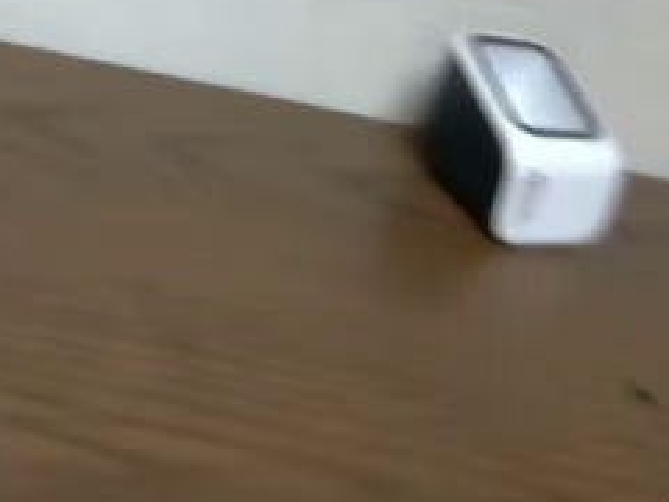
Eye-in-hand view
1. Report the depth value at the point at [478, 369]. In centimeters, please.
Approx. 43.0 centimeters.
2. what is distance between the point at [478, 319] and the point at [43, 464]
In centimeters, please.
Approx. 24.0 centimeters.
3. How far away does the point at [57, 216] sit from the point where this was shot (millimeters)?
Approx. 430 millimeters.
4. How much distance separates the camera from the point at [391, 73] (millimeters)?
Approx. 635 millimeters.
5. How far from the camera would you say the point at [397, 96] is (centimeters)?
Approx. 64.5 centimeters.
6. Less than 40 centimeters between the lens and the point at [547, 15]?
No.
